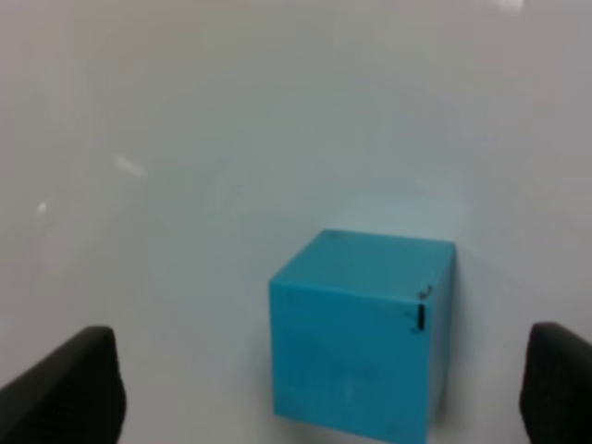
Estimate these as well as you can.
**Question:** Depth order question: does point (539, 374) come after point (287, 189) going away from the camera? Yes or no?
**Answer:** No

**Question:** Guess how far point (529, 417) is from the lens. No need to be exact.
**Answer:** Approximately 12cm

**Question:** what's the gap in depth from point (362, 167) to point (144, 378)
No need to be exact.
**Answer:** Approximately 3cm

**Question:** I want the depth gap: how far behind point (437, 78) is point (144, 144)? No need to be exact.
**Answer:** Approximately 3cm

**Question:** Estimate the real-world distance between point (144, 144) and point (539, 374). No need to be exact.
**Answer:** Approximately 16cm

